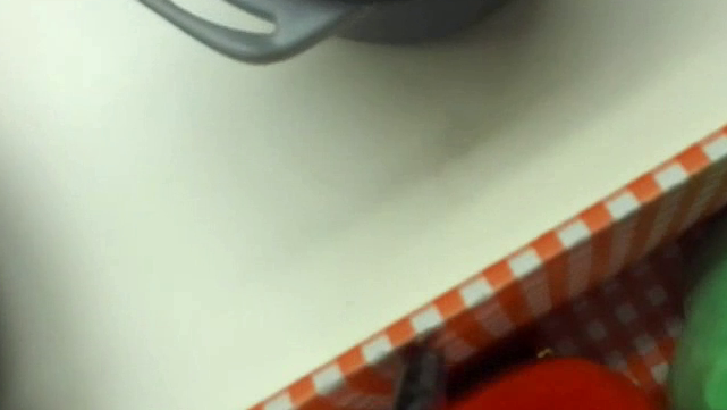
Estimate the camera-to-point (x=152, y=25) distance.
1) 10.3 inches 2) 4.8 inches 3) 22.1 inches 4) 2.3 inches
1) 10.3 inches
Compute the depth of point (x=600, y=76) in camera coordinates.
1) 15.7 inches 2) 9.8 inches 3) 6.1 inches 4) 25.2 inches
2) 9.8 inches
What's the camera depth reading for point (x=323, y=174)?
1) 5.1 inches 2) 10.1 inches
2) 10.1 inches
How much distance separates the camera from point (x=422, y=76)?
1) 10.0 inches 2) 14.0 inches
1) 10.0 inches
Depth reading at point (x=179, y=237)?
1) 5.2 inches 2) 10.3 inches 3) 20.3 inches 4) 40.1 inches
2) 10.3 inches
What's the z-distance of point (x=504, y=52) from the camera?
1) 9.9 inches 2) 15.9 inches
1) 9.9 inches
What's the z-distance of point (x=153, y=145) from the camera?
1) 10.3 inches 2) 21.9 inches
1) 10.3 inches
